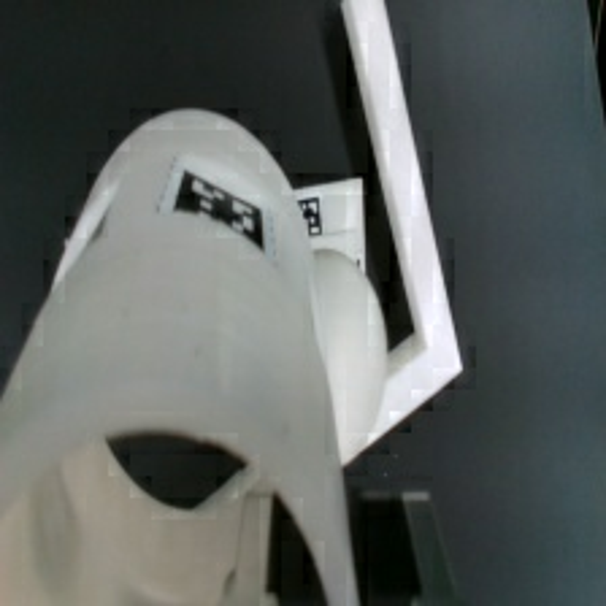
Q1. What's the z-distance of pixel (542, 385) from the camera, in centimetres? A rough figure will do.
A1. 35 cm.

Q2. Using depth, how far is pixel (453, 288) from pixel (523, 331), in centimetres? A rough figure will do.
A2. About 6 cm apart.

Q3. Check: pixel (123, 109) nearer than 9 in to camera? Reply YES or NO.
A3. NO.

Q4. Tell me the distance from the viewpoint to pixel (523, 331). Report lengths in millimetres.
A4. It's 343 mm away.

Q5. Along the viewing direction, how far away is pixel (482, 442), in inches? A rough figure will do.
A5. Roughly 14 in from the viewpoint.

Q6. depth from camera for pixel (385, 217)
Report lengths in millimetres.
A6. I'd say 328 mm.

